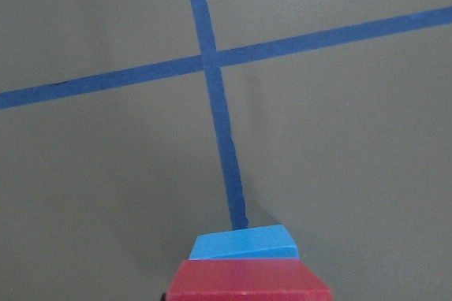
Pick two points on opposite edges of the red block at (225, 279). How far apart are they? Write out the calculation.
Real size ≈ 5.4 cm
Endpoints: (173, 279), (319, 279)
Size in pixels = 319 - 173 = 146 px
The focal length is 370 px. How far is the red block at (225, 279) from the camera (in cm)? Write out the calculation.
Distance from the camera = focal length * real size / size in pixels = 370 * 5.4 / 146 = 13.7 cm
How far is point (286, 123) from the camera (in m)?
0.216
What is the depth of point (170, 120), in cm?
22.0
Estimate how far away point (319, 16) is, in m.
0.220
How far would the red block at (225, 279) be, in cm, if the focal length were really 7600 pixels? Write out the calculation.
Distance from the camera = focal length * real size / size in pixels = 7600 * 5.4 / 146 = 281.1 cm
